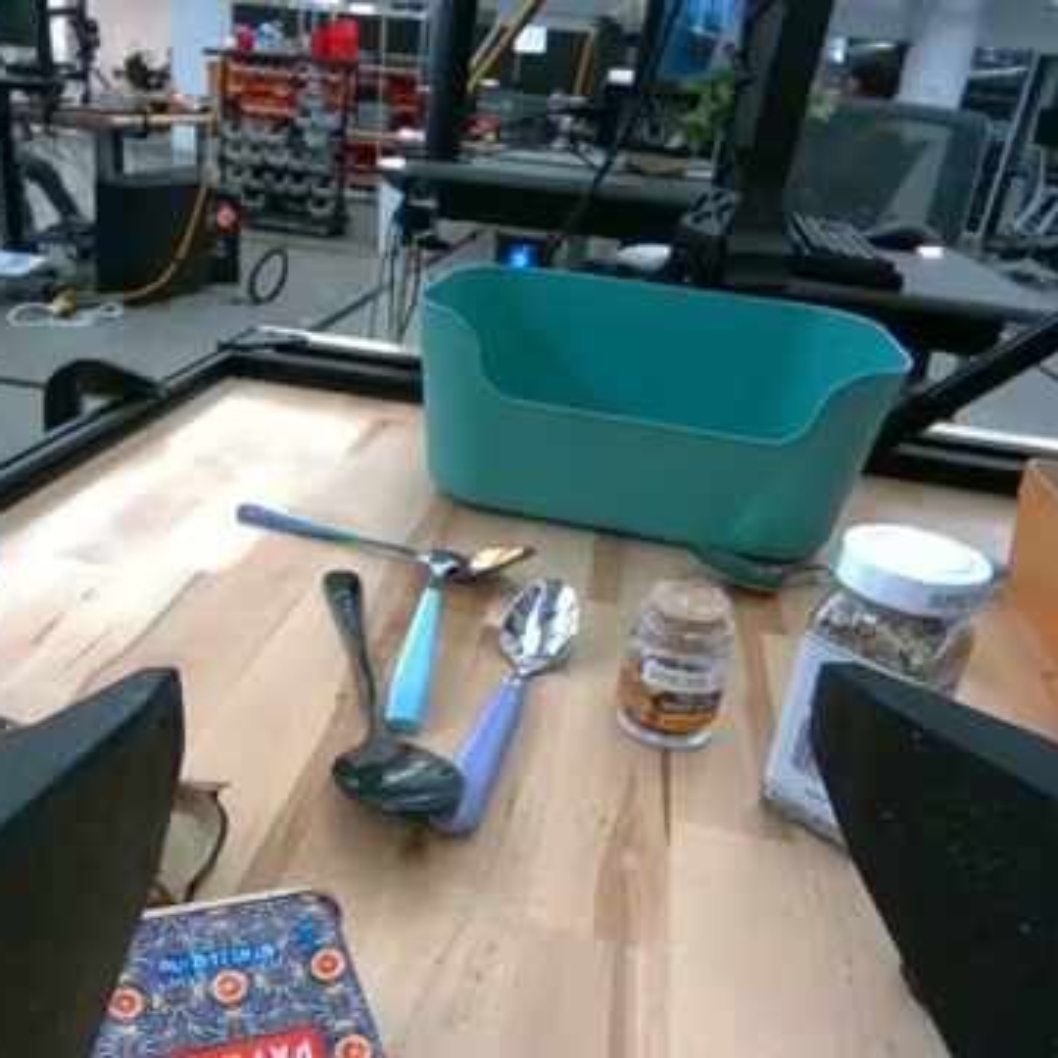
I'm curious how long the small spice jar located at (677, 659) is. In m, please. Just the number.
0.066
